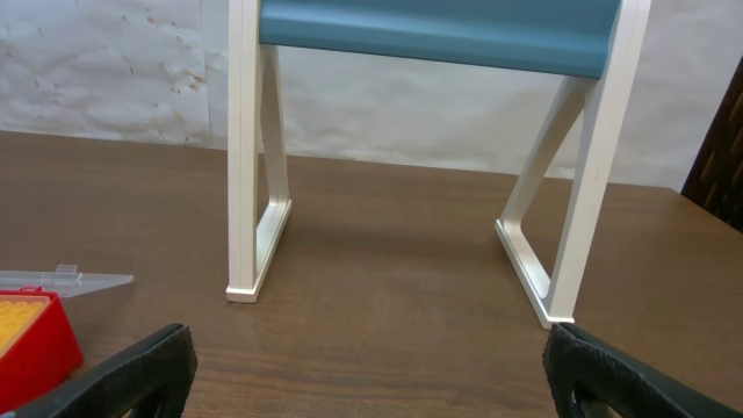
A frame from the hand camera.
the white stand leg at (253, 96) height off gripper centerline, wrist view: Up: 14 mm.
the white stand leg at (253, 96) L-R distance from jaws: Left: 91 mm.
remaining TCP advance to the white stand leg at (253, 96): 217 mm.
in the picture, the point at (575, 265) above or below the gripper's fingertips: Above.
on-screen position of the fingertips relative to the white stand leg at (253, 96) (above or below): Below.
